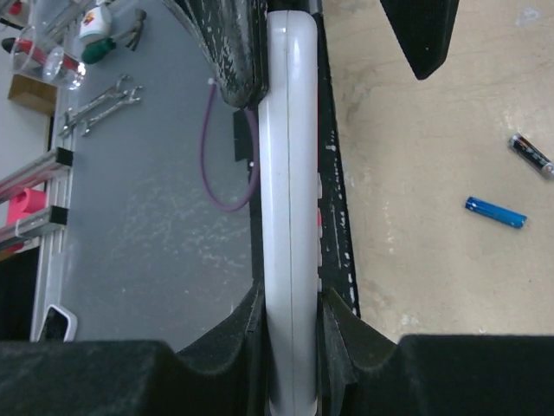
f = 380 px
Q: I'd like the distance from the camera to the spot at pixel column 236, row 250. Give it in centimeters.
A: 42.0 cm.
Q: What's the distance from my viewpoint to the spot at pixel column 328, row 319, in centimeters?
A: 9.7 cm.
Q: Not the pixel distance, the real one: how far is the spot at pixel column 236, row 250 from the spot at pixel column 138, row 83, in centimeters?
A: 35.8 cm.
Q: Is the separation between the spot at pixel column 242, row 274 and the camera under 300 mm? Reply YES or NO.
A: NO.
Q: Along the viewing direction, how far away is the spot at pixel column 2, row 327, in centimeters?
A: 83.6 cm.
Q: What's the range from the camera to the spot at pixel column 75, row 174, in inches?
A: 26.9 in.
